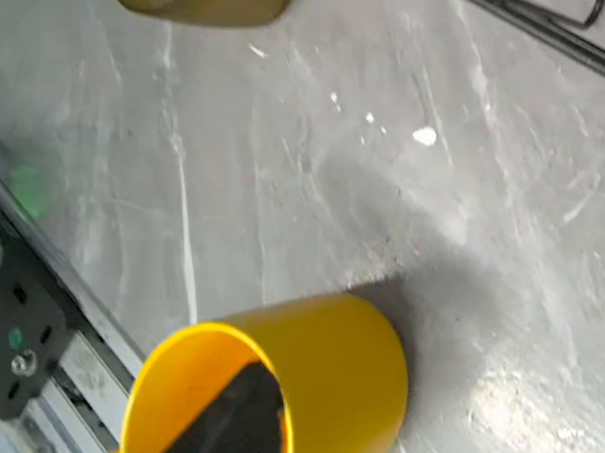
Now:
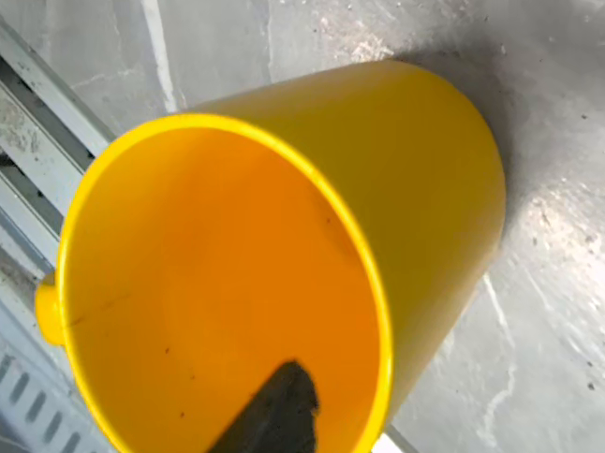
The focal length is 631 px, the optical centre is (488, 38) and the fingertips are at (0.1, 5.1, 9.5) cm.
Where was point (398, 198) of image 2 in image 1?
[335, 387]
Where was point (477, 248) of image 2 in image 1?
[387, 427]
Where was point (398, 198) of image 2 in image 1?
[335, 387]
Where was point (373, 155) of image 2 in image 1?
[320, 354]
